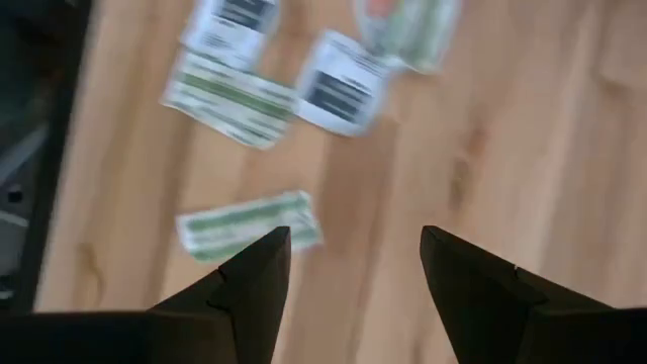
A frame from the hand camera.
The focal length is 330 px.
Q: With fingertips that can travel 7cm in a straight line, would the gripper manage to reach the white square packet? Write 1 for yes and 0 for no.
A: 0
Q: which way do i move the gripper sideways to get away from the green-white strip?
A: Right.
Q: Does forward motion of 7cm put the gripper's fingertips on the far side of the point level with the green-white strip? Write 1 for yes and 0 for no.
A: 0
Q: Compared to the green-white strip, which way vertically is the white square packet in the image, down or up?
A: Up.
